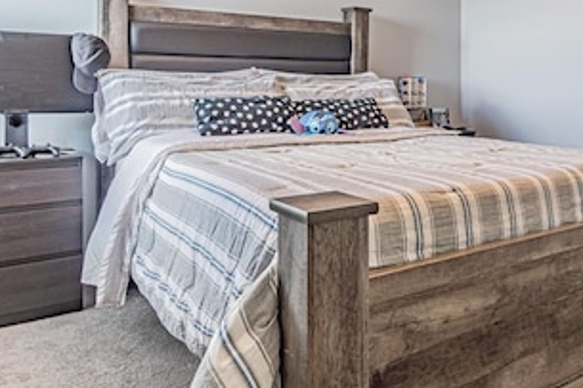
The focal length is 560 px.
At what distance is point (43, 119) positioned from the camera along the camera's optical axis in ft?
10.7

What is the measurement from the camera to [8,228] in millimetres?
2785

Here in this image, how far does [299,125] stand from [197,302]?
1.44m

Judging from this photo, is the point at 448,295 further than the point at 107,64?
No

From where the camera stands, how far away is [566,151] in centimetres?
207

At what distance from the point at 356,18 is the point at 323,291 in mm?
3107

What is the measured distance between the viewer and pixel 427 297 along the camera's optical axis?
1331mm

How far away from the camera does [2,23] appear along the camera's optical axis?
3.11m

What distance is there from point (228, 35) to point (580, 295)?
2619 mm

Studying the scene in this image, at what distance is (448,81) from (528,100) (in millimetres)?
770

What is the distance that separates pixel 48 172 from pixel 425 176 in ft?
6.23

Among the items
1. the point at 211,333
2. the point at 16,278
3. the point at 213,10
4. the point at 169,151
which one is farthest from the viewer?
the point at 213,10

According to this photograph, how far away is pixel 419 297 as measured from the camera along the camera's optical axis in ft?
4.33

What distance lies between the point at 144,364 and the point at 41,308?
0.76 meters

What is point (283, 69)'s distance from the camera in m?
3.70

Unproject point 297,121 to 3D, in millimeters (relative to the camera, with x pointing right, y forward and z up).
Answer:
(41, 3002, 394)

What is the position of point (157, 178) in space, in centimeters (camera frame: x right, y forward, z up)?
(-50, 231, 7)

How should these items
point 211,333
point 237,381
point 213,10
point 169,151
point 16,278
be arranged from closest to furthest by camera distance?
point 237,381 → point 211,333 → point 169,151 → point 16,278 → point 213,10

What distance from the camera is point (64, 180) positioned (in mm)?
2849

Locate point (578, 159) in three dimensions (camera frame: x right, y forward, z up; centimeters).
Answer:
(101, 185, 12)

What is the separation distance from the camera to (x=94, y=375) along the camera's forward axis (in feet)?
7.74

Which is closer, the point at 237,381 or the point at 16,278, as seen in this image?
the point at 237,381
